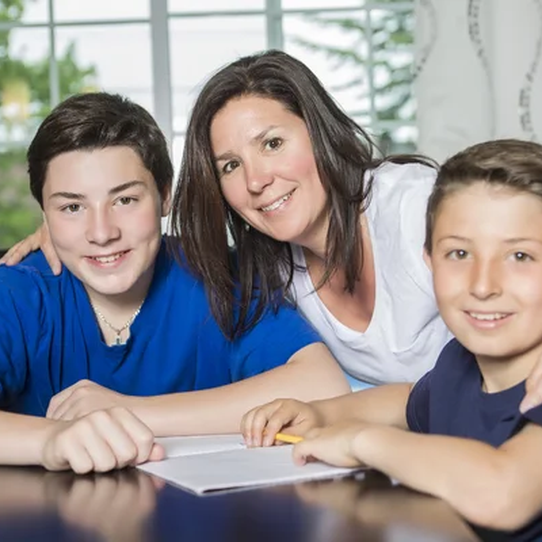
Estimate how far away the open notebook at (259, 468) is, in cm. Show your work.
Edges: (165, 479), (354, 469)
Real size ≈ 18.8 cm
Size in the image = √((354 - 165)² + (479 - 469)²) = 189 px
Focal length ≈ 1040 px
Distance = focal length · real size / size in the image = 1040 · 18.8 / 189 = 103.4 cm
